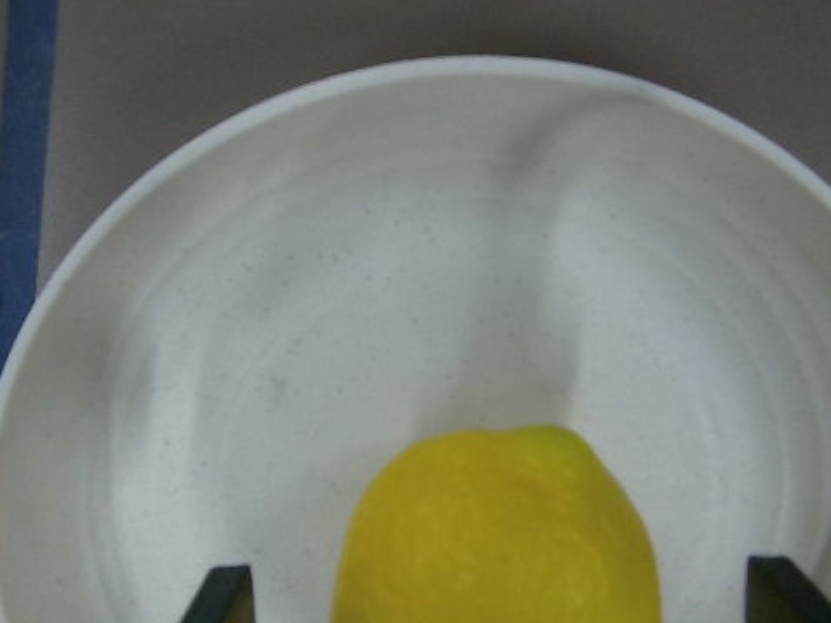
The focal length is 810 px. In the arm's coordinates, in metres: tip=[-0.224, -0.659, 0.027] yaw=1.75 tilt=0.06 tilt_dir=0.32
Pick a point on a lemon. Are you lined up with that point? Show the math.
Lemon: pixel (498, 582)
Going straight down, the gripper lands at: (494, 578)
Gap right in the image ≈ -0.001 m
Gap up in the image ≈ 0.016 m
Image right, in the arm's axes = (cos(yaw), sin(yaw)) = (cos(1.75), sin(1.75)) = (-0.178, 0.984)
Image up, in the arm's axes = (-sin(yaw), cos(yaw)) = (-0.984, -0.178)
Move = gap right · image right + gap up · image up = -0.001 · (-0.178, 0.984) + 0.016 · (-0.984, -0.178) = (-0.016, -0.004) m
Goal = tip + move = (-0.224, -0.659) + (-0.016, -0.004) = (-0.240, -0.663) m
Distance to move = √((-0.016)² + (-0.004)²) = 0.016 m
Lined up (within 0.02 m)? 0.016 < 0.02, so yes
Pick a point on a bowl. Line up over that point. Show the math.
Bowl: pixel (409, 251)
Going straight down, the gripper lands at: (494, 578)
Gap right in the image ≈ -0.016 m
Gap up in the image ≈ 0.063 m
Image right, in the arm's axes = (cos(yaw), sin(yaw)) = (cos(1.75), sin(1.75)) = (-0.178, 0.984)
Image up, in the arm's axes = (-sin(yaw), cos(yaw)) = (-0.984, -0.178)
Move = gap right · image right + gap up · image up = -0.016 · (-0.178, 0.984) + 0.063 · (-0.984, -0.178) = (-0.059, -0.027) m
Goal = tip + move = (-0.224, -0.659) + (-0.059, -0.027) = (-0.283, -0.686) m
Distance to move = √((-0.059)² + (-0.027)²) = 0.065 m
Lined up already (within 0.02 m)? 0.065 ≥ 0.02, so no
